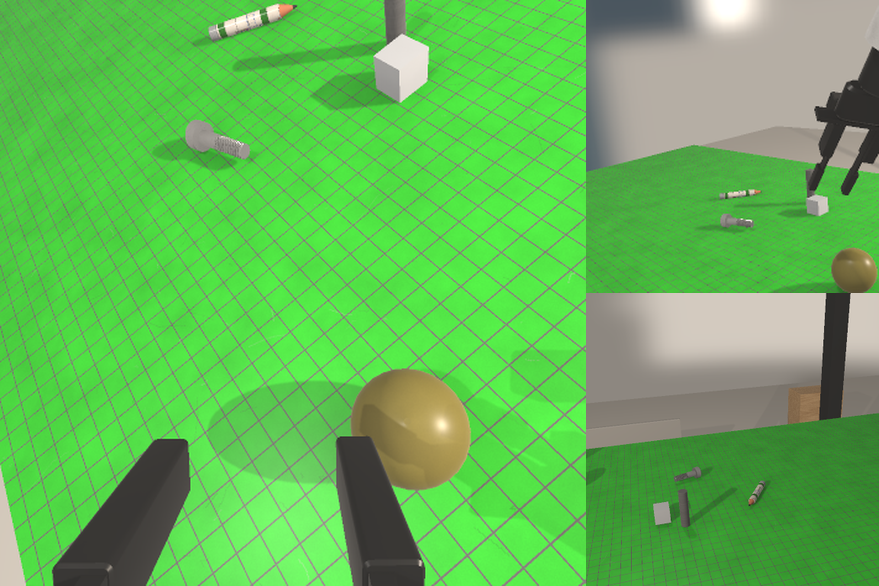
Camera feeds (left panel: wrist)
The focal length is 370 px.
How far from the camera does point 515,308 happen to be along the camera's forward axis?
10.08 inches

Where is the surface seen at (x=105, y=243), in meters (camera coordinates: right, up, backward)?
(-0.203, 0.054, -0.400)

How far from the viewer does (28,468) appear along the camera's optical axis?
12.45 inches

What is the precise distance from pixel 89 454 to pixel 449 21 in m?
0.54

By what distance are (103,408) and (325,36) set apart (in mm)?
464

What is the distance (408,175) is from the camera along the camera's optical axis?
1.064 ft

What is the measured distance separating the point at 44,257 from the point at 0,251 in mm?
78

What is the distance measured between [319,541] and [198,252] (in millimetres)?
257

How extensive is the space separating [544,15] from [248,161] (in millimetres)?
317

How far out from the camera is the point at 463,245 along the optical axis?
0.28 metres

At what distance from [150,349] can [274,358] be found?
119 mm

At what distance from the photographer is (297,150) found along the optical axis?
374 millimetres

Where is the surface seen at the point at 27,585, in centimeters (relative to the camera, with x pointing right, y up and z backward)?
(-19.9, -22.0, -27.7)

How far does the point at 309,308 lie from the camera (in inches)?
11.83

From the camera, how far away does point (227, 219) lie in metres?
0.36

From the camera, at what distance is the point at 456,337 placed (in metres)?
0.26

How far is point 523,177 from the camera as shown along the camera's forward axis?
11.53 inches

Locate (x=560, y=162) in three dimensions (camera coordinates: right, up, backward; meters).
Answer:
(0.211, 0.103, -0.289)
